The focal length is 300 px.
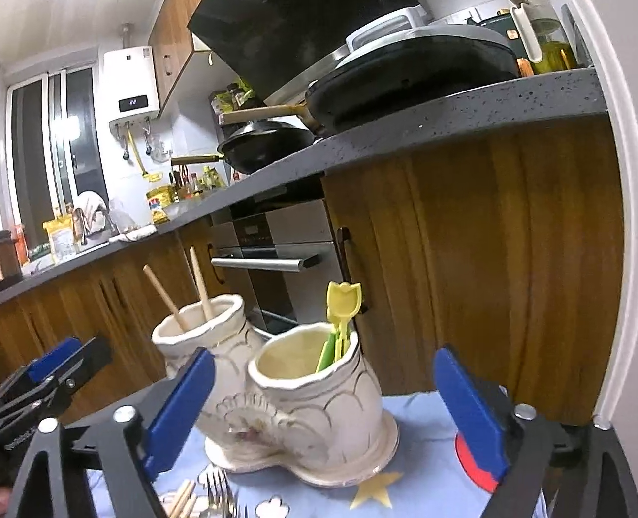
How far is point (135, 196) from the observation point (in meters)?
1.590

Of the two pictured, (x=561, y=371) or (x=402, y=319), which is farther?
(x=402, y=319)

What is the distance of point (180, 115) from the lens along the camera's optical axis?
1.570m

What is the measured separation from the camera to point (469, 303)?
1.168 ft

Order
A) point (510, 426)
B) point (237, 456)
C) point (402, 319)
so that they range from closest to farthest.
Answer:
point (510, 426) → point (237, 456) → point (402, 319)

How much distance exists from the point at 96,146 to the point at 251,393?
2.165 metres

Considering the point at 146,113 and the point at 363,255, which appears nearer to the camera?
the point at 363,255

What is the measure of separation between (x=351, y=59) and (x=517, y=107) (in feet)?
0.648

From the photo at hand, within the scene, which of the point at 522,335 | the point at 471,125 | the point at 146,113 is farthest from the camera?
the point at 146,113

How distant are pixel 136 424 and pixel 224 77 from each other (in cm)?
177.0

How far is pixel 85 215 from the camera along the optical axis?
1275 mm

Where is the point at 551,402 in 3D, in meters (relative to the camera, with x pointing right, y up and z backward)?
(0.312, -0.189, -0.282)

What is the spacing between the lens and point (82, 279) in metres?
1.026

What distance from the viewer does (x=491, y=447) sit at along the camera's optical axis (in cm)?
5.9

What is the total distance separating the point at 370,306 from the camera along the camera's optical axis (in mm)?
505

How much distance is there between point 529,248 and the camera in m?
0.272

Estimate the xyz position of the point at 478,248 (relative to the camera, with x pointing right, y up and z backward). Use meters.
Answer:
(0.189, 0.014, -0.324)

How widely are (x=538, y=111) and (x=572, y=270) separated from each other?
6.53 inches

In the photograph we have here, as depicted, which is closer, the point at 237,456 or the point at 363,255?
the point at 237,456

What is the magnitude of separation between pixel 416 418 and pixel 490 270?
19.3 centimetres

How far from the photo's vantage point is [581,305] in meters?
0.234

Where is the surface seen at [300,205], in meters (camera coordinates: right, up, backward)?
(-0.034, 0.099, -0.554)

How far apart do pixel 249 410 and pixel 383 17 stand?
51.1 cm
